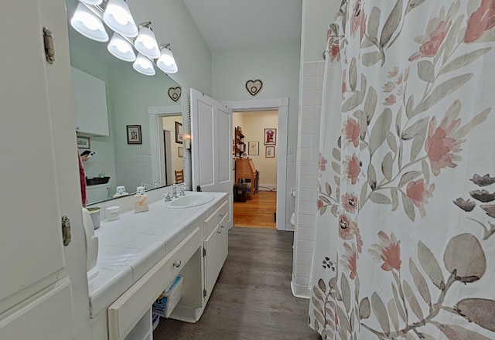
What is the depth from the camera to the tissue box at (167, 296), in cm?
117.1
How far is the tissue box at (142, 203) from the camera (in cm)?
132.3
